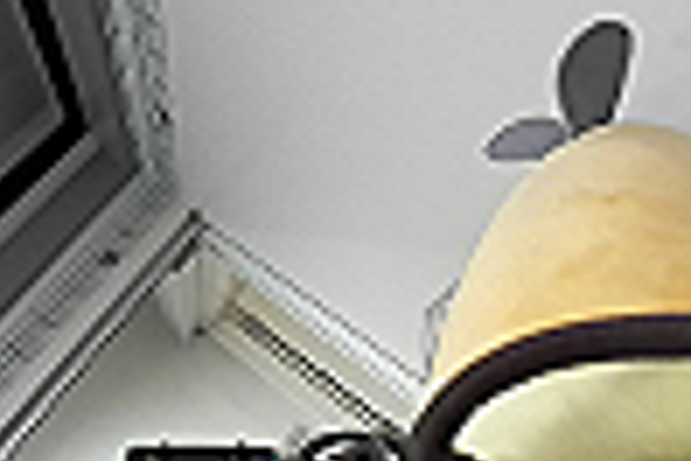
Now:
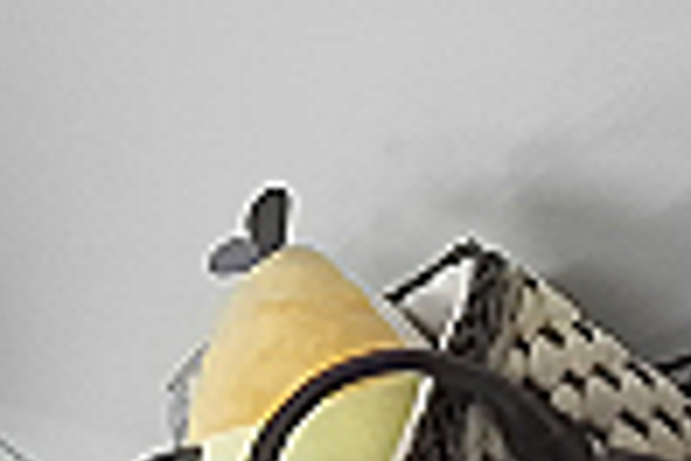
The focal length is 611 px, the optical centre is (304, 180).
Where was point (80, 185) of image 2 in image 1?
out of view
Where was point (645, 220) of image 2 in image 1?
out of view
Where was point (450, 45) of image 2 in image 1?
out of view
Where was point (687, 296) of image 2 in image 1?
out of view
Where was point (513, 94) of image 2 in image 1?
out of view
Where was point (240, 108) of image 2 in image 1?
out of view
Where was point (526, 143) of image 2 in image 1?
out of view
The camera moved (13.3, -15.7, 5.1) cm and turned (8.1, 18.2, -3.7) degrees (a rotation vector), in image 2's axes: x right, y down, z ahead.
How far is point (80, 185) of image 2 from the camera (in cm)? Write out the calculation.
Same point in image 1: out of view, so can't triangulate
Depth by eye ≈ 62.7 cm
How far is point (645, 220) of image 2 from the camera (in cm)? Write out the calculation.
Same point in image 1: out of view, so can't triangulate
Depth by eye ≈ 35.2 cm
